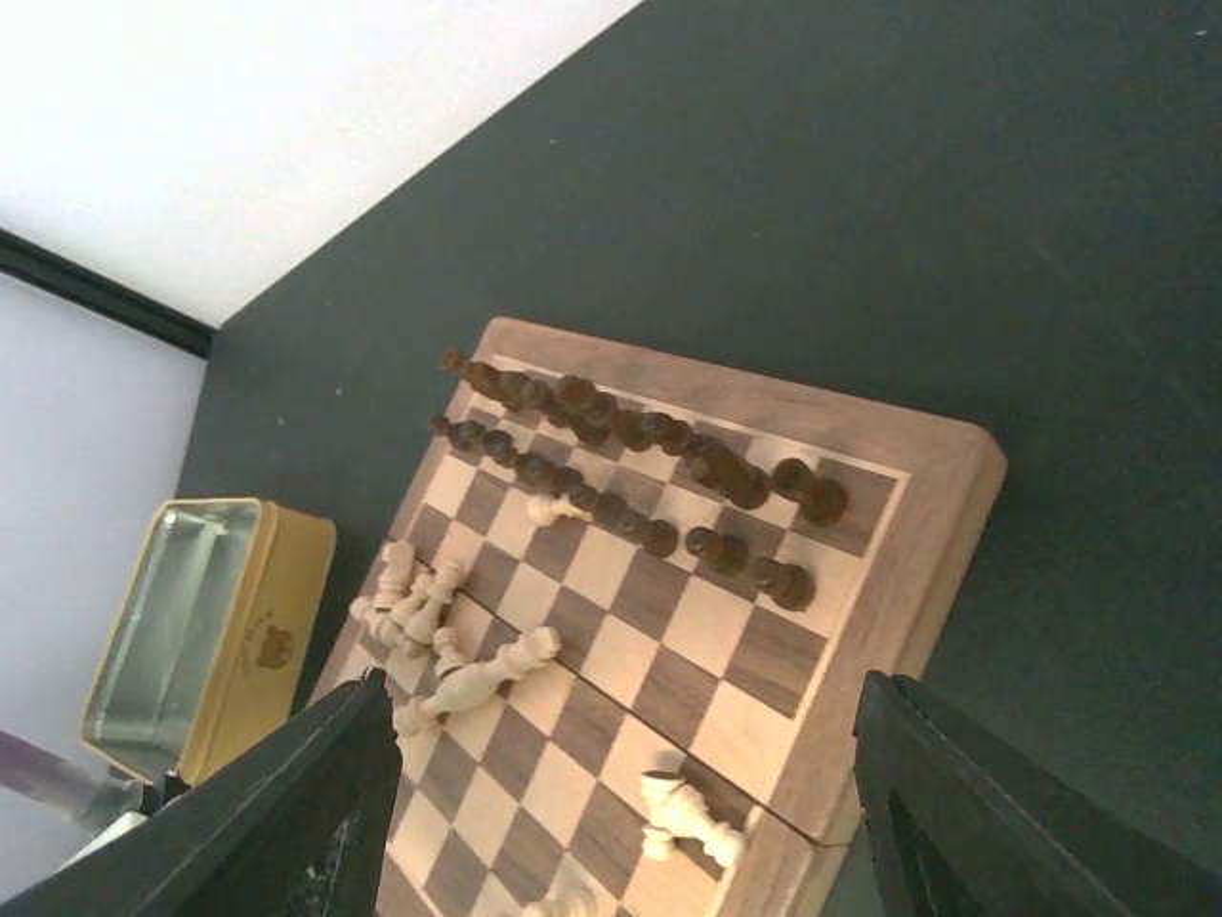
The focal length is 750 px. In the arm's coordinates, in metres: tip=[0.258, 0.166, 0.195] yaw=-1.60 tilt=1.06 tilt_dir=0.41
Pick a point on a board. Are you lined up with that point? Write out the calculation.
Board: pixel (711, 682)
Spot straight below the gripper: (986, 783)
Gap right in the picture ≈ -0.081 m
Gap up in the picture ≈ 0.036 m
Picture right, in the arm's axes = (cos(yaw), sin(yaw)) = (cos(-1.60), sin(-1.60)) = (-0.029, -1.000)
Picture up, in the arm's axes = (-sin(yaw), cos(yaw)) = (1.000, -0.029)
Move = gap right × picture right + gap up × picture up = -0.081 × (-0.029, -1.000) + 0.036 × (1.000, -0.029) = (0.038, 0.080) m
Target = tip + move = (0.258, 0.166) + (0.038, 0.080) = (0.296, 0.246) m
Distance to move = √(0.038² + 0.080²) = 0.089 m
Lined up (within 0.02 m)? 0.089 ≥ 0.02, so no
